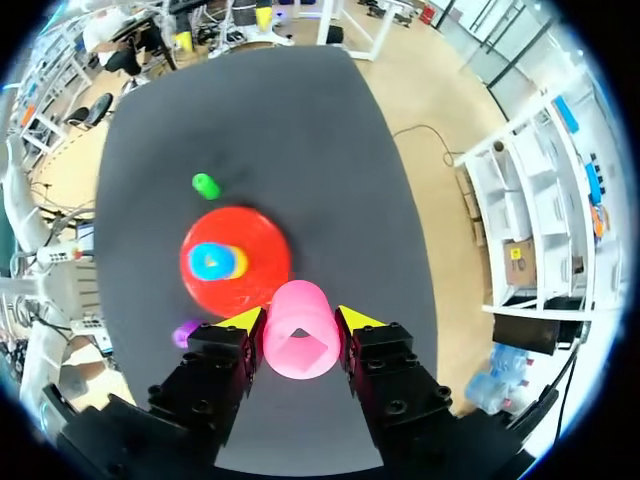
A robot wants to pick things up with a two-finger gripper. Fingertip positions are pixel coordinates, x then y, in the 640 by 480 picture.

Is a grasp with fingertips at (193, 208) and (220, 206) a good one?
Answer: No

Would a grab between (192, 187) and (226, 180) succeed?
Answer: Yes

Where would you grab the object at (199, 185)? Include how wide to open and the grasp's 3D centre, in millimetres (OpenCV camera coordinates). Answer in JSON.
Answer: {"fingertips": [[195, 190], [221, 188]], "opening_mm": 47, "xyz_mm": [-158, -71, 306]}

